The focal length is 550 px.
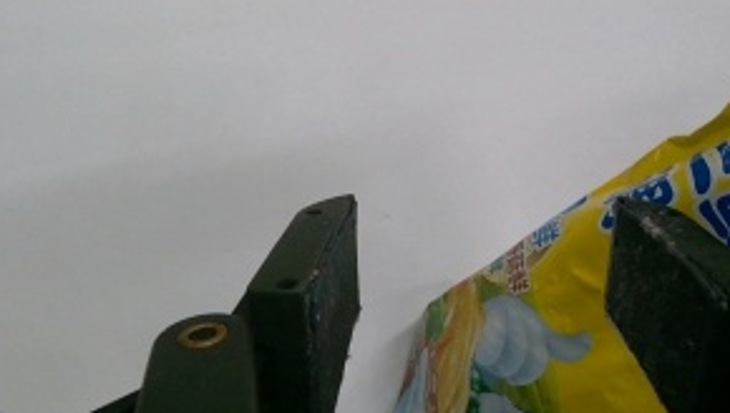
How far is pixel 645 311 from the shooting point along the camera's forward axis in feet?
0.277

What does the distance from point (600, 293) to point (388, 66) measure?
0.197 metres

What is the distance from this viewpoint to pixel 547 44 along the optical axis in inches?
14.47

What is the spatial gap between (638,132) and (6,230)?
1.159ft

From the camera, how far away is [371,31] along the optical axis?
1.024 ft

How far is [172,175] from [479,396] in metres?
0.150

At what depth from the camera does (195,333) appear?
74 mm

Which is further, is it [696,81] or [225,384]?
[696,81]

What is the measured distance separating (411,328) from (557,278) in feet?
0.317

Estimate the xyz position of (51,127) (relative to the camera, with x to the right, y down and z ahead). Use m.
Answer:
(-0.119, -0.030, 0.227)

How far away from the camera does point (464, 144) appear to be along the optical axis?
0.297 meters

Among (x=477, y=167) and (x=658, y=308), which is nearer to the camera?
(x=658, y=308)

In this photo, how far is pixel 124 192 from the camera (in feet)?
0.733

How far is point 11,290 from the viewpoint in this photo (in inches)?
7.70

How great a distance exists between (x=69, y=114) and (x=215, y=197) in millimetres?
63

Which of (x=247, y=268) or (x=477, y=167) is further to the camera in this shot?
(x=477, y=167)

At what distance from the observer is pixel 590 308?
0.471 feet

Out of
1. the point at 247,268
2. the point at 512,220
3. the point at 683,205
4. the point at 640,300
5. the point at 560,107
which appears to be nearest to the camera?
the point at 640,300

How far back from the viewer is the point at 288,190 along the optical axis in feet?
0.811

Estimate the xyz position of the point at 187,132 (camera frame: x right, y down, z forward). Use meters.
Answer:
(-0.074, -0.031, 0.245)

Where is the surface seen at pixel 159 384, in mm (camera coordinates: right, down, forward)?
(-23, 20, 64)

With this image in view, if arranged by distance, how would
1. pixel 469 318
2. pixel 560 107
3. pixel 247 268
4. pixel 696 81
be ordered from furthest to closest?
pixel 696 81
pixel 560 107
pixel 247 268
pixel 469 318

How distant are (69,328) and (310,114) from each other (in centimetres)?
13.6
